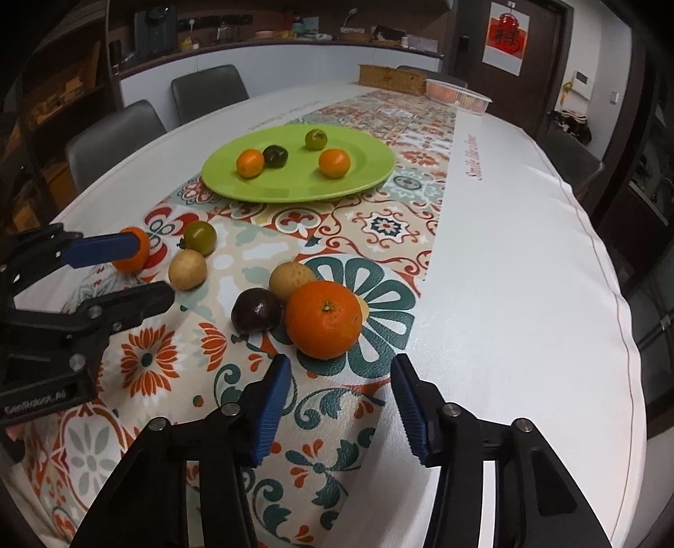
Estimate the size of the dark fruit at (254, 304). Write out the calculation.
True span: about 2.4 cm
Edge pixels: (251, 288), (259, 330)
Span in the image = sqrt((259 - 251)^2 + (330 - 288)^2) = 43 px
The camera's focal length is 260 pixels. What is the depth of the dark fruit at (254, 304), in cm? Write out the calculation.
Distance = focal length * true span / span in the image = 260 * 2.4 / 43 = 14.5 cm
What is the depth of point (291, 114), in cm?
44.0
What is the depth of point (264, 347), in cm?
14.2
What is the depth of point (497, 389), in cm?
13.1
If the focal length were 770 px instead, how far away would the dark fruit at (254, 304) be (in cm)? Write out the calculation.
Distance = focal length * true span / span in the image = 770 * 2.4 / 43 = 43.0 cm
